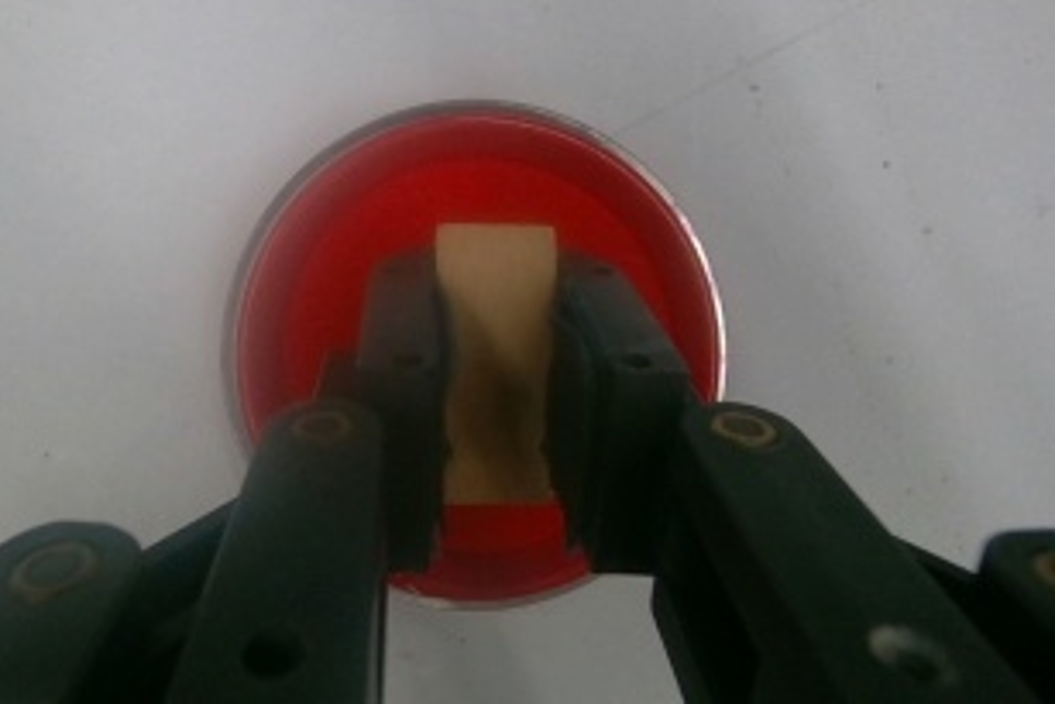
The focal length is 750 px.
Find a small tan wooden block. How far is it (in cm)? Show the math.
Pixel: (493, 259)
Opposite edges: (496, 224), (496, 503)
Span in pixels = 503 − 224 = 279 px
Real span ≈ 3.6 cm
Depth = focal length × real span / span in pixels = 750 × 3.6 / 279 = 9.7 cm
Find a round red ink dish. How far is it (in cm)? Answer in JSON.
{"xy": [475, 163], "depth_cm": 12.1}
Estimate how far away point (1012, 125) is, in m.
0.141
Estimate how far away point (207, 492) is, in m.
0.128
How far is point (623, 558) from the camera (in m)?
0.080
